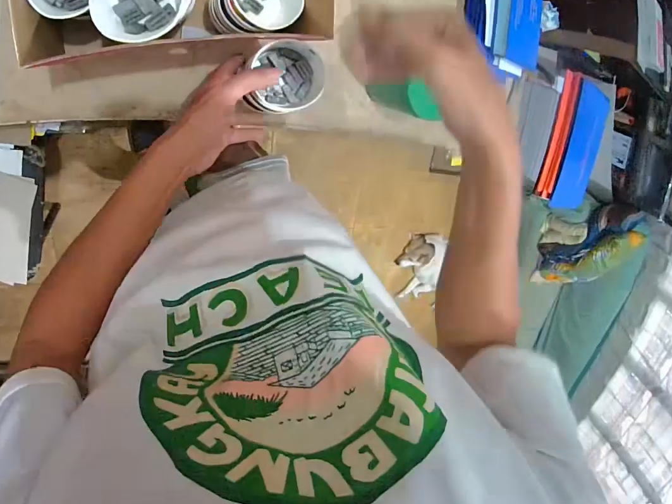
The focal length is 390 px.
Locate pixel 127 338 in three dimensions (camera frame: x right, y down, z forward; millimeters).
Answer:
(-165, 72, 277)

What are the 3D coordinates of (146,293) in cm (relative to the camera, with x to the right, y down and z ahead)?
(-15.9, 3.6, 30.0)

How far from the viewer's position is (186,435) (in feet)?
0.636

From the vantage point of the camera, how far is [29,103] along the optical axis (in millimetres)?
372

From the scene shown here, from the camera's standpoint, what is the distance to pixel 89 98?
416 millimetres

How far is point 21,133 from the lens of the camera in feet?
1.894

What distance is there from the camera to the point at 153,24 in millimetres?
284

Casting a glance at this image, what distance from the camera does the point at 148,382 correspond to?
9.02 inches

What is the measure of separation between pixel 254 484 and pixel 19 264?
948 mm

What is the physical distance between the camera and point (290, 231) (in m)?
0.330

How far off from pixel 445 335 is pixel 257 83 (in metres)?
0.324

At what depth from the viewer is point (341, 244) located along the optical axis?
343 millimetres

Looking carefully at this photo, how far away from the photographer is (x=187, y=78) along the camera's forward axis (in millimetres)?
477

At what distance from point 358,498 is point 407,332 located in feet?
0.488

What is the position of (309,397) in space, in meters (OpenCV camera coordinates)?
(-0.013, 0.093, 0.241)
